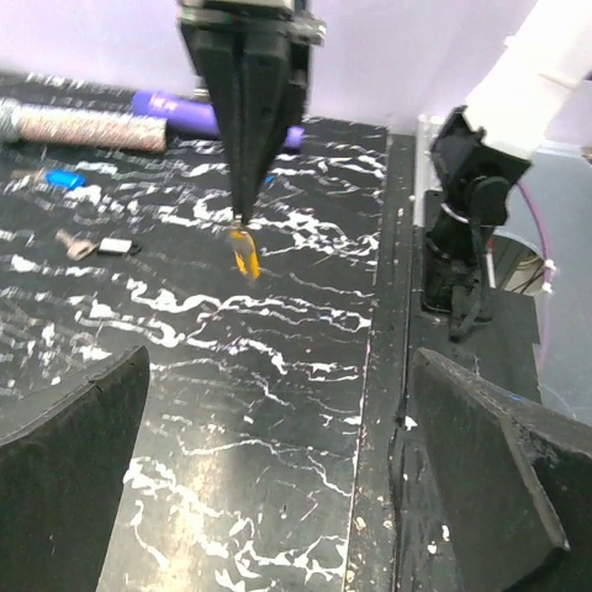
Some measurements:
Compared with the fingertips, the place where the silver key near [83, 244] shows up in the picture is higher.
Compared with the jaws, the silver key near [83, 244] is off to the left.
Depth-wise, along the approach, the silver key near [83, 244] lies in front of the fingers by 29.0 centimeters.
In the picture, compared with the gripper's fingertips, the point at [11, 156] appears higher.
